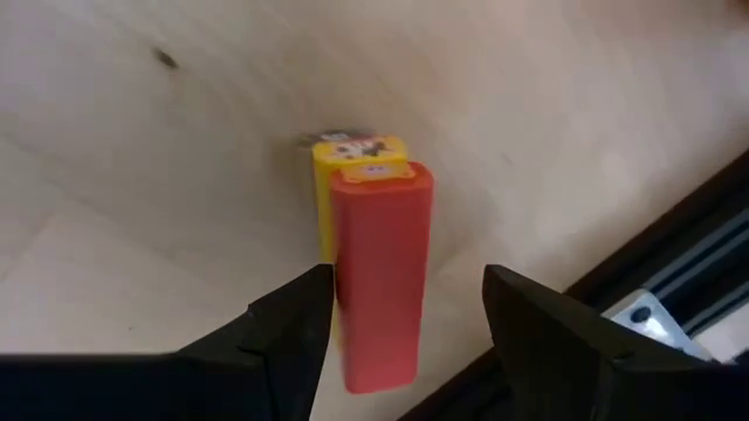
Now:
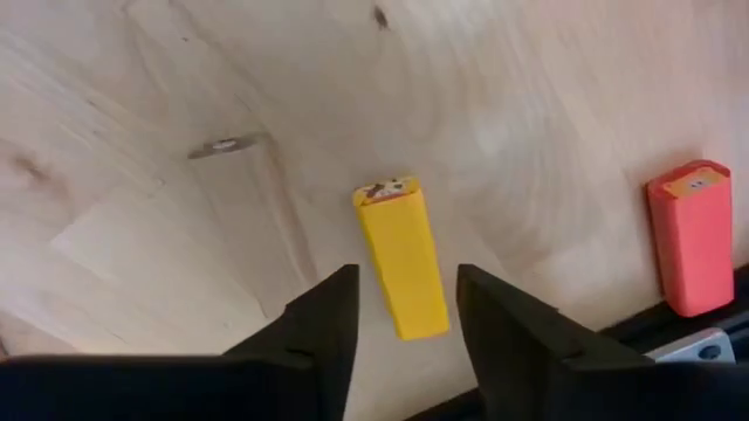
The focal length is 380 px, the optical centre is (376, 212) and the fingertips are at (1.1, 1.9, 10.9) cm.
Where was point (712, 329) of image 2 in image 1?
[639, 290]
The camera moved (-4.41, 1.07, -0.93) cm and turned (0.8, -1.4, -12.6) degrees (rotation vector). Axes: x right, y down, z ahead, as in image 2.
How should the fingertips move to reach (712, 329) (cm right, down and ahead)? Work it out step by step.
Same point in image 1: (639, 290)
Lens distortion: small
Corrected for the turn = (639, 290) rotated by (-0.8, 1.4, 12.6) degrees = (629, 355)
Disparity in x = 629 - 712 = -83 px
Pixels from centre = 629 - 376 = 253 px
Depth = (focal length * move right - pixels from centre * move ahead) / disparity = (380 * (-4.41) - 253 * (-0.93)) / (-83) = (-1675.8 - (-235.29)) / (-83) = -1440.51 / (-83) = 17.4 cm
Right of the camera: about 15.6 cm
Down from the camera: about 5.4 cm
Offset = (right, down, depth) - fingertips = (15.6, 5.4, 17.4) - (1.1, 1.9, 10.9) = (14.5, 3.5, 6.5) cm
Would the fingertips close on that exact spot? no
